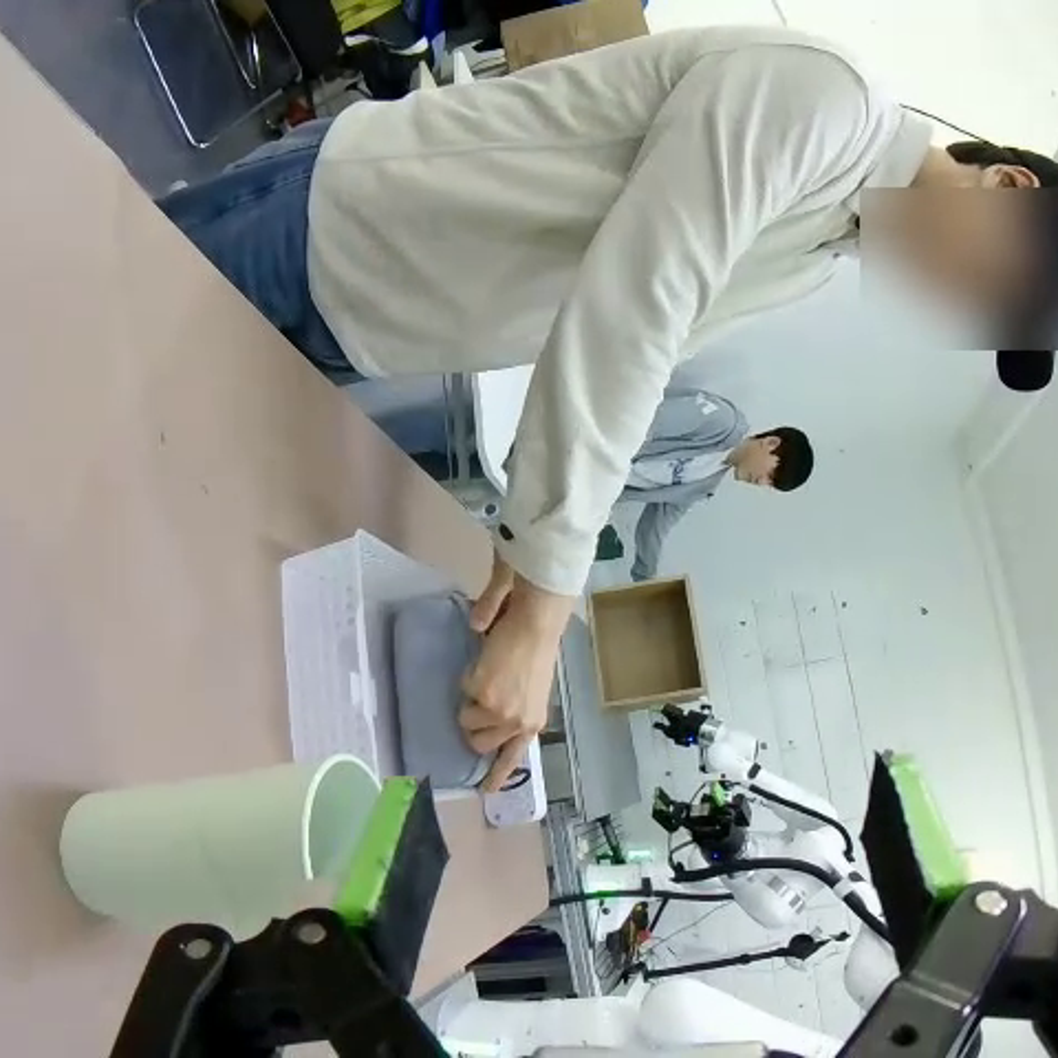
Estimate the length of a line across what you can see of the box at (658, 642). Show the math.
True size ≈ 31.0 cm
Edge pixels: (596, 653), (698, 636)
Size in pixels = √((698 - 596)² + (653 - 636)²) = 103 px
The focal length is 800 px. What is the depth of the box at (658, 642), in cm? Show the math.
Distance = focal length · true size / size in pixels = 800 · 31.0 / 103 = 240.8 cm
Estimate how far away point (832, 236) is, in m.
0.72
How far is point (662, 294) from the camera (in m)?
0.60
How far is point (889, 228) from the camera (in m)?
0.70
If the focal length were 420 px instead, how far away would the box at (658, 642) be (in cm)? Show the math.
Distance = focal length · true size / size in pixels = 420 · 31.0 / 103 = 126.4 cm
